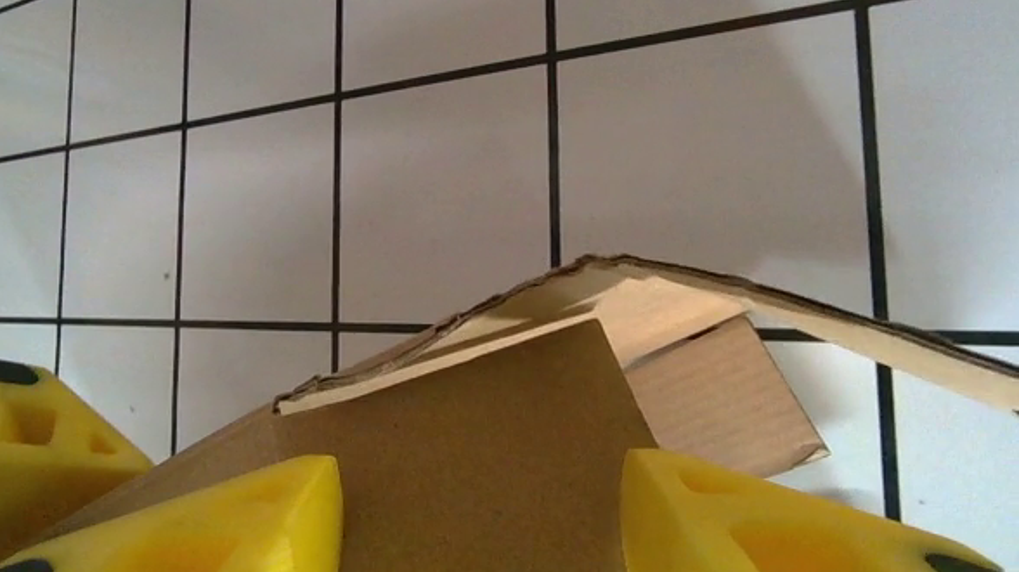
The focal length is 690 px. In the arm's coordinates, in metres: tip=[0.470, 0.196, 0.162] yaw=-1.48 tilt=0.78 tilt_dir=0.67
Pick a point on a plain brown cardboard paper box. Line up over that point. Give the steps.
Plain brown cardboard paper box: at (482, 435)
Going straight down, the gripper lands at: (503, 479)
Gap right in the image ~ -0.005 m
Gap up in the image ~ 0.005 m
Image right, in the arm's axes = (cos(yaw), sin(yaw)) = (cos(-1.48), sin(-1.48)) = (0.091, -0.996)
Image up, in the arm's axes = (-sin(yaw), cos(yaw)) = (0.996, 0.091)
Move = gap right * image right + gap up * image up = -0.005 * (0.091, -0.996) + 0.005 * (0.996, 0.091) = (0.005, 0.005) m
Target = tip + move = (0.470, 0.196) + (0.005, 0.005) = (0.475, 0.201) m
Length of the move = sqrt(0.005**2 + 0.005**2) = 0.007 m
Already lined up (within 0.02 m)? 0.007 < 0.02, so yes
